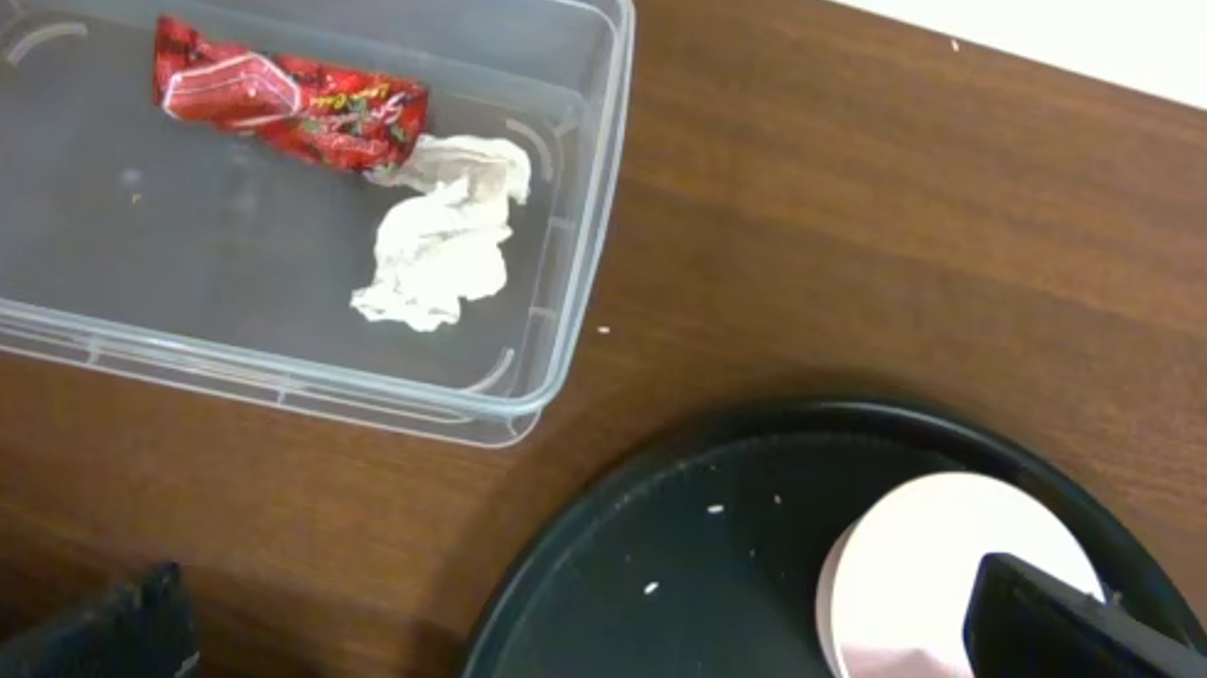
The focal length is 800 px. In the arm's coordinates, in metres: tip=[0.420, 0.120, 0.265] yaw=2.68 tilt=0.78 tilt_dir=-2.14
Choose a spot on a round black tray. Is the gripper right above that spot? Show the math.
Round black tray: pixel (642, 659)
Spot straight below the gripper: (521, 585)
Error right in the image ≈ 0.054 m
Error up in the image ≈ -0.031 m
Image right, in the arm's axes = (cos(yaw), sin(yaw)) = (cos(2.68), sin(2.68)) = (-0.895, 0.445)
Image up, in the arm's axes = (-sin(yaw), cos(yaw)) = (-0.445, -0.895)
Move = error right × image right + error up × image up = 0.054 × (-0.895, 0.445) + (-0.031) × (-0.445, -0.895) = (-0.035, 0.052) m
Goal = tip + move = (0.420, 0.120) + (-0.035, 0.052) = (0.385, 0.172) m
Distance to move = √((-0.035)² + 0.052²) = 0.063 m
Lined up (within 0.02 m)? 0.063 ≥ 0.02, so no
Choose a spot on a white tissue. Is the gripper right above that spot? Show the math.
White tissue: pixel (468, 170)
Spot straight below the gripper: (521, 585)
Error right in the image ≈ -0.031 m
Error up in the image ≈ 0.183 m
Image right, in the arm's axes = (cos(yaw), sin(yaw)) = (cos(2.68), sin(2.68)) = (-0.895, 0.445)
Image up, in the arm's axes = (-sin(yaw), cos(yaw)) = (-0.445, -0.895)
Move = error right × image right + error up × image up = -0.031 × (-0.895, 0.445) + 0.183 × (-0.445, -0.895) = (-0.054, -0.178) m
Goal = tip + move = (0.420, 0.120) + (-0.054, -0.178) = (0.366, -0.058) m
Distance to move = √((-0.054)² + (-0.178)²) = 0.186 m
Lined up (within 0.02 m)? 0.186 ≥ 0.02, so no
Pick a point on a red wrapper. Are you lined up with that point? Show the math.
Red wrapper: pixel (342, 116)
Spot straight below the gripper: (521, 585)
Error right in the image ≈ -0.092 m
Error up in the image ≈ 0.212 m
Image right, in the arm's axes = (cos(yaw), sin(yaw)) = (cos(2.68), sin(2.68)) = (-0.895, 0.445)
Image up, in the arm's axes = (-sin(yaw), cos(yaw)) = (-0.445, -0.895)
Move = error right × image right + error up × image up = -0.092 × (-0.895, 0.445) + 0.212 × (-0.445, -0.895) = (-0.012, -0.231) m
Goal = tip + move = (0.420, 0.120) + (-0.012, -0.231) = (0.408, -0.111) m
Distance to move = √((-0.012)² + (-0.231)²) = 0.231 m
Lined up (within 0.02 m)? 0.231 ≥ 0.02, so no
